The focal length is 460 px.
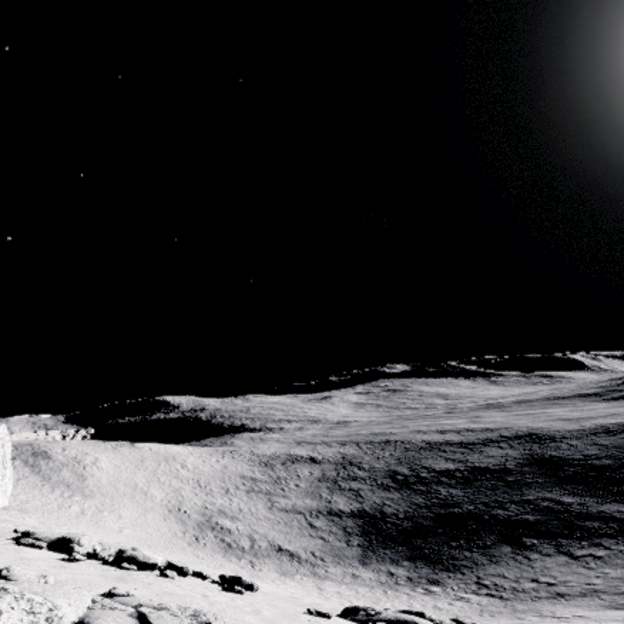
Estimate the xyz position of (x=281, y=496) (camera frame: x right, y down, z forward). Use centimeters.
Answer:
(-509, 2796, 7224)

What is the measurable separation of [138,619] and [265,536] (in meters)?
56.9

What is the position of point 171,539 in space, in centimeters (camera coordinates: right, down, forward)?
(-1586, 2510, 5216)

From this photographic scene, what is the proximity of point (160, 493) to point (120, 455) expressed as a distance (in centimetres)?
1551

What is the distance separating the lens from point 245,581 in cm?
1614

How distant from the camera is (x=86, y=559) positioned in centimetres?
1387

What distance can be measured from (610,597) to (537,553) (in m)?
13.2

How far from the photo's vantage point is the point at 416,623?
11.9m

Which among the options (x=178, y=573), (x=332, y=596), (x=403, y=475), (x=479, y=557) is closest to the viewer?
(x=178, y=573)

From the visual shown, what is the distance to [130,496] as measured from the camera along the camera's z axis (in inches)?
2393

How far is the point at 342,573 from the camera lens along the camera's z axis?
4996 cm

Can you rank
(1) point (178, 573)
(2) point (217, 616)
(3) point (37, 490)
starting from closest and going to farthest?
(2) point (217, 616) < (1) point (178, 573) < (3) point (37, 490)

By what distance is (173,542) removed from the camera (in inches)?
2018

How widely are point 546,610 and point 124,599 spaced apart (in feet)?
119

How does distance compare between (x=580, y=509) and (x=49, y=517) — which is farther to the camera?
(x=580, y=509)

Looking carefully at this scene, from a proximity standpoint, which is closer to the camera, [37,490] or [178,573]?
[178,573]

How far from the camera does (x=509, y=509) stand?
59637 millimetres

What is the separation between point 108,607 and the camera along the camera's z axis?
20.4 ft

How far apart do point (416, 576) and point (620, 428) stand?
2263 inches

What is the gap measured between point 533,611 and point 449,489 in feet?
121

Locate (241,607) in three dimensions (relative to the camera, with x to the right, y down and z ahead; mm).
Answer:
(-1639, 6555, 10722)

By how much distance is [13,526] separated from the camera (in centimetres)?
2026

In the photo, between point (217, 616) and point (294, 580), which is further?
point (294, 580)
